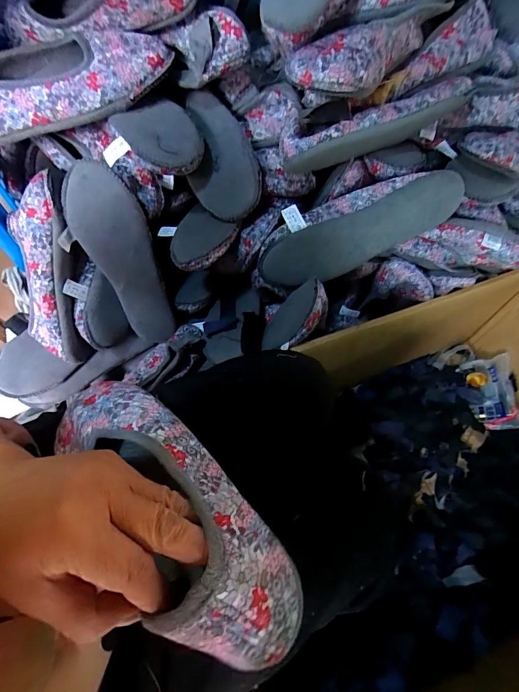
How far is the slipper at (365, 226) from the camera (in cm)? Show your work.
Opposite edges: (261, 274), (463, 188)
Real span across the line of sight ≈ 28.1 cm
Span in pixels = √((463 − 261)² + (274 − 188)²) = 220 px
Focal length ≈ 370 px
Depth = focal length × real span ÷ span in pixels = 370 × 28.1 ÷ 220 = 47.3 cm
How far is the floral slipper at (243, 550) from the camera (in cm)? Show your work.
Opposite edges: (72, 398), (273, 666)
Real span across the line of sight ≈ 23.4 cm
Span in pixels = √((273 − 72)² + (666 − 398)²) = 335 px
Depth = focal length × real span ÷ span in pixels = 370 × 23.4 ÷ 335 = 25.8 cm
